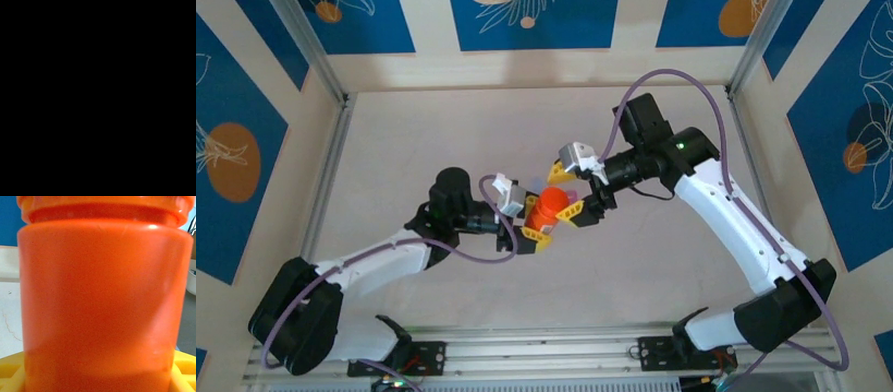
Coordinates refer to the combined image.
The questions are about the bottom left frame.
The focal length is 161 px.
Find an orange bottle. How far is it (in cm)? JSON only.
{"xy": [102, 298], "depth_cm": 4.7}
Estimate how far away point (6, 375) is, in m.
0.068
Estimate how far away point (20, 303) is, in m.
0.518
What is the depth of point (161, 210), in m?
0.049
